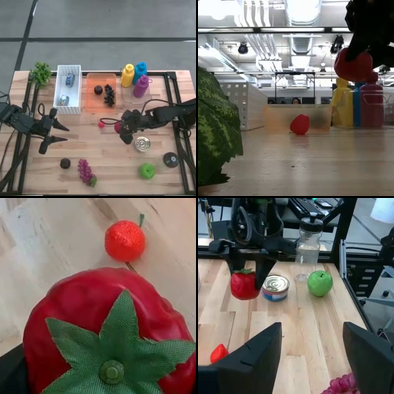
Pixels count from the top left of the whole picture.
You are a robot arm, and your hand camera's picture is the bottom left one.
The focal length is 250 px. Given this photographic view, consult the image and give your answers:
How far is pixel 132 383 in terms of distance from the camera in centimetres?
7.4

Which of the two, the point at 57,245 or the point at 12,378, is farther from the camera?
the point at 57,245

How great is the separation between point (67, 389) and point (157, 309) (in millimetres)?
37

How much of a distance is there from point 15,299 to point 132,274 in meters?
0.21

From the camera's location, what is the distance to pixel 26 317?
10.28 inches

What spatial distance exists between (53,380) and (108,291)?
1.30 inches

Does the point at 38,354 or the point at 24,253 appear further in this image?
the point at 24,253

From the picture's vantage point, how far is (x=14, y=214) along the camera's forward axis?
0.31m

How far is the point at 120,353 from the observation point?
0.07m

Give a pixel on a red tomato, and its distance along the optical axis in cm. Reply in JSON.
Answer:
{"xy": [110, 326], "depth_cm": 7.4}

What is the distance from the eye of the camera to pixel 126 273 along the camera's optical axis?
85 millimetres

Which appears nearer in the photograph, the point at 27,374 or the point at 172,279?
the point at 27,374

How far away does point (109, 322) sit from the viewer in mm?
74

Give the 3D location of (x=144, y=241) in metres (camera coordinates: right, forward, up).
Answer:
(0.042, 0.230, 0.050)

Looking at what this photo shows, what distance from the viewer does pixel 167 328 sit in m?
0.08

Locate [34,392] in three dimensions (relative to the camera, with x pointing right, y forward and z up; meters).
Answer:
(-0.021, 0.080, -0.032)

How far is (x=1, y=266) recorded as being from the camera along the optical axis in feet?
0.95
